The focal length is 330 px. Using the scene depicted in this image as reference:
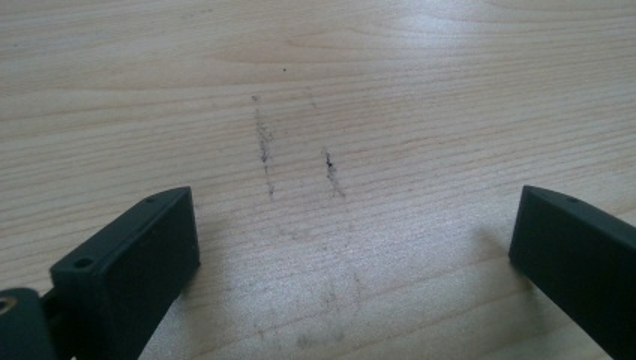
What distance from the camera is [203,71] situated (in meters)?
0.132

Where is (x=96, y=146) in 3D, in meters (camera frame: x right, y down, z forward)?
(-0.080, -0.012, 0.117)

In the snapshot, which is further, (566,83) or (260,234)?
(566,83)

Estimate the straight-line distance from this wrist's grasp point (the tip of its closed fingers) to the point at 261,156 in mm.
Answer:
33

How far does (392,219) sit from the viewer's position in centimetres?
10.4

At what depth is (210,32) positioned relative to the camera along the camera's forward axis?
141 millimetres

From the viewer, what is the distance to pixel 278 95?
12.6 cm

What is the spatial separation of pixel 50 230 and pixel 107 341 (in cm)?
6.8

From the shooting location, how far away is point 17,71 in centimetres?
13.3

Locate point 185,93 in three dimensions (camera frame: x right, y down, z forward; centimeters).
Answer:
(-5.2, -3.4, 12.7)

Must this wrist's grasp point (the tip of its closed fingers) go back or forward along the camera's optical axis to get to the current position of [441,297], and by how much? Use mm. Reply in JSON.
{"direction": "back", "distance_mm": 20}

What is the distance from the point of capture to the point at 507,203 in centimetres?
10.6

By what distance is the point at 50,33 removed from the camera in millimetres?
142

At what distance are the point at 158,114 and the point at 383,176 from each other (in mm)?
87

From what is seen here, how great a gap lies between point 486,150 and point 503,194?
0.017 metres

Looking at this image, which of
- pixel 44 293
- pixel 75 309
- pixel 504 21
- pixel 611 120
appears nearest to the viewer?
pixel 75 309

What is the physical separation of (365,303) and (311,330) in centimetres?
1.7

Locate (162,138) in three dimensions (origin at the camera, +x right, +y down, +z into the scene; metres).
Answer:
(-0.057, -0.015, 0.118)

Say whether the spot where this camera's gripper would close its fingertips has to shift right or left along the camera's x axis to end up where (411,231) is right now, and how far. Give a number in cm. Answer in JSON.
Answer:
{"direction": "right", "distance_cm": 2.0}

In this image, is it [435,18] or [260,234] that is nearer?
[260,234]

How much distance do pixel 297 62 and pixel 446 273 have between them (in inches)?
3.80

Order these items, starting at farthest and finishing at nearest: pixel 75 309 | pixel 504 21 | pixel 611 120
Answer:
pixel 504 21, pixel 611 120, pixel 75 309

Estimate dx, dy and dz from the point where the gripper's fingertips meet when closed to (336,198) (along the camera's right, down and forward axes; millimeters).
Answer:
(-3, -1, -6)

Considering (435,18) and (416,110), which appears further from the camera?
(435,18)

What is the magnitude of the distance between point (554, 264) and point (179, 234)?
88 mm

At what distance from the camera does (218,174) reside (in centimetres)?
11.2

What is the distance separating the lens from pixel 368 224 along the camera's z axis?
0.340 feet
